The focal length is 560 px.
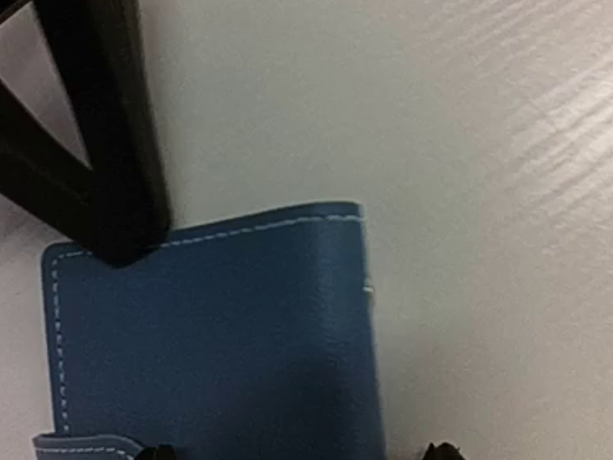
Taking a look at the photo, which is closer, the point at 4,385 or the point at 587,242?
the point at 587,242

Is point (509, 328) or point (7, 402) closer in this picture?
point (509, 328)

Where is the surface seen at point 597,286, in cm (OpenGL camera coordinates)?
(5.2, -1.1, -9.1)

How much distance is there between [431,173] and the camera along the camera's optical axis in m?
0.10

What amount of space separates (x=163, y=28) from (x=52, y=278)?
6.7 cm

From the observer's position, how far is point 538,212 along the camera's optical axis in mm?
96

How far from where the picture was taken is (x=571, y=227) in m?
0.09

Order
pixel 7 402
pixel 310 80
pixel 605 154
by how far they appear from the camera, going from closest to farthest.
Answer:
pixel 605 154 < pixel 310 80 < pixel 7 402

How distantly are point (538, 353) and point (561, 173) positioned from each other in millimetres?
33

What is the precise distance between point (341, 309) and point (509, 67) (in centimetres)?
5.6

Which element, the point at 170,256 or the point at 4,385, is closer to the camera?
the point at 170,256

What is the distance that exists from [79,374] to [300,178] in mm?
68

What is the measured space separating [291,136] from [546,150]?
0.05m

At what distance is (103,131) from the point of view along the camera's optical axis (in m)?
0.09

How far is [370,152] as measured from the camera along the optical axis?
0.11 m

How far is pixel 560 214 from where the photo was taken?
0.310 feet

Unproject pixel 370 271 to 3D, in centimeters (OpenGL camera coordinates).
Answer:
(1.2, -0.8, -10.6)

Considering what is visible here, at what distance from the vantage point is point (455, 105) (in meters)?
0.10

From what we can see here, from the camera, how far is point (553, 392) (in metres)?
0.09

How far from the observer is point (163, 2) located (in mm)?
132

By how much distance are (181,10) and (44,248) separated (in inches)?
2.68

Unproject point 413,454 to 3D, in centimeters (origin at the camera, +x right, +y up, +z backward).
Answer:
(2.0, -4.3, -10.0)

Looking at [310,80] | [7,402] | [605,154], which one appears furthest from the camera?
[7,402]
